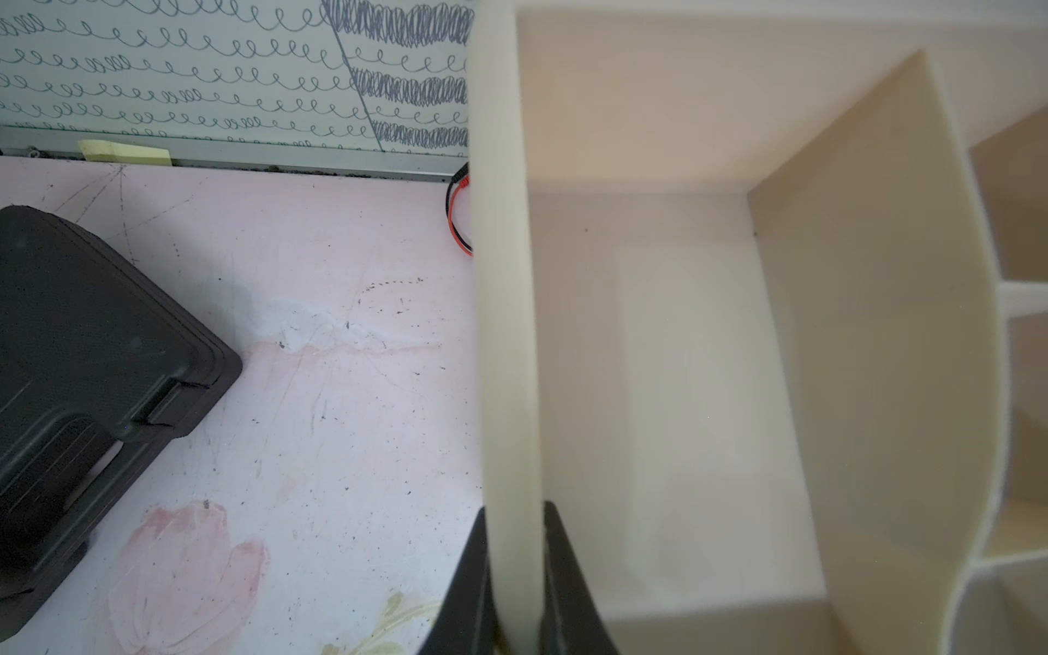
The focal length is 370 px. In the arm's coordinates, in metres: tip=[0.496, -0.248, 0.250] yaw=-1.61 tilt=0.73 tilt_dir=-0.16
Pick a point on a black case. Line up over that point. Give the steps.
Black case: pixel (114, 369)
Where the gripper would land: (517, 527)
Offset right in the picture ≈ -0.254 m
Offset up in the picture ≈ 0.058 m
Picture right, in the arm's axes = (cos(yaw), sin(yaw)) = (cos(-1.61), sin(-1.61)) = (-0.039, -0.999)
Picture up, in the arm's axes = (-sin(yaw), cos(yaw)) = (0.999, -0.039)
Move = offset right × picture right + offset up × picture up = -0.254 × (-0.039, -0.999) + 0.058 × (0.999, -0.039) = (0.068, 0.251) m
New position = tip + move = (0.496, -0.248) + (0.068, 0.251) = (0.564, 0.003) m
Distance to move = √(0.068² + 0.251²) = 0.260 m
Lined up before moving (within 0.02 m)? 0.260 ≥ 0.02, so no
